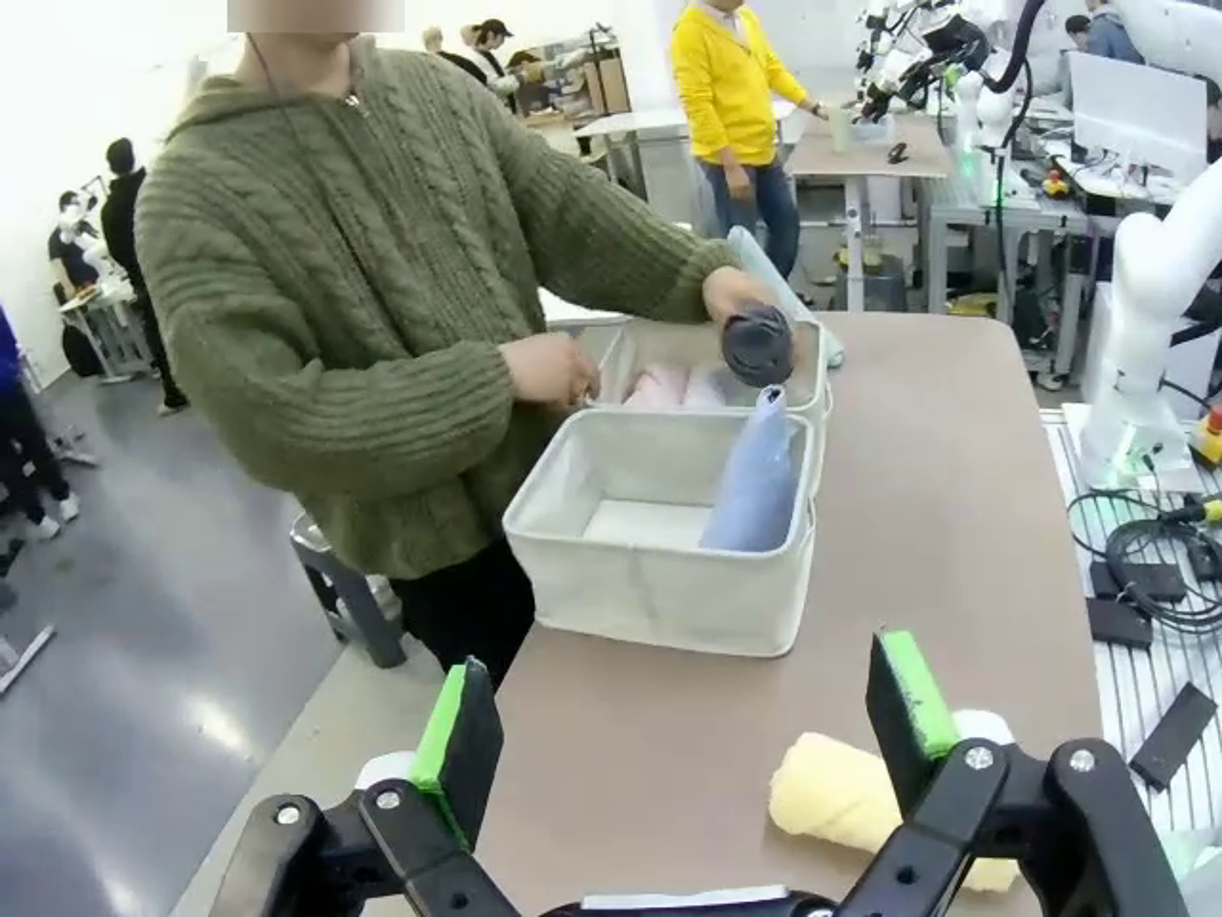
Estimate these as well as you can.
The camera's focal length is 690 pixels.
the dark grey roll at (755, 346) width across - 0.09 m.
the lavender-blue cone/the yellow roll at (860, 799) closer to camera - The yellow roll.
